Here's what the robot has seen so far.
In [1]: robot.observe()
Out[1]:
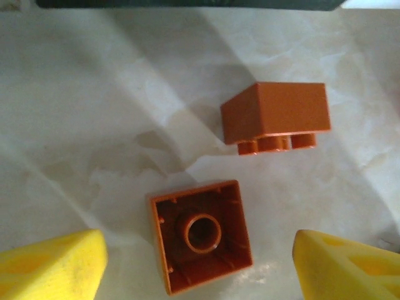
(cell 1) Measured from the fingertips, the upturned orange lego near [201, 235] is 0.5 cm away.
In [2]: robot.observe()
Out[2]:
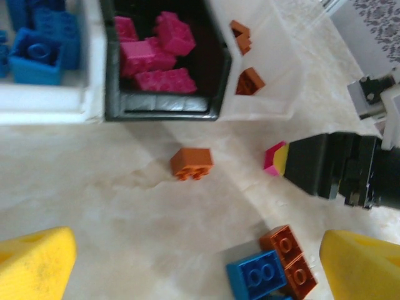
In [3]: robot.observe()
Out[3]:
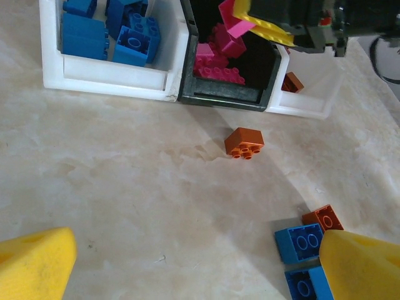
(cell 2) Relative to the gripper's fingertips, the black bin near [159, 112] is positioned 3.6 cm to the left, 0.3 cm up and 15.7 cm forward.
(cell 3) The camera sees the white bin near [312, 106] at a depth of 34.5 cm.
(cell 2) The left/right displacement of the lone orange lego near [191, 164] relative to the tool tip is 0.5 cm to the left.
